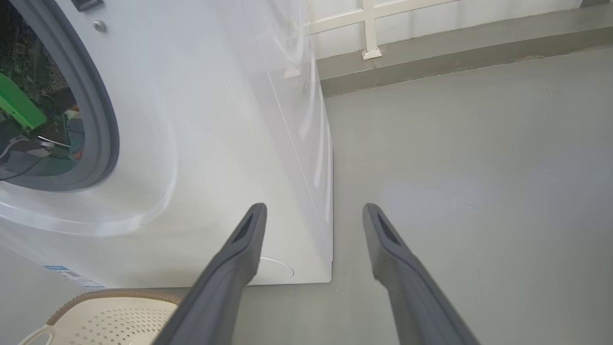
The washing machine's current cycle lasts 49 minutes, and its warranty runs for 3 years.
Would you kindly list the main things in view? Washing machine, basket, railing, kerb, floor, wall, gripper fingers
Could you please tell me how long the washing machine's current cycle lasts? 49 minutes
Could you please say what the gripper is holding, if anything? The gripper is not holding anything.
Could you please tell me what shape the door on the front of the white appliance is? The door is round.
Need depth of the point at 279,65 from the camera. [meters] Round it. 0.24
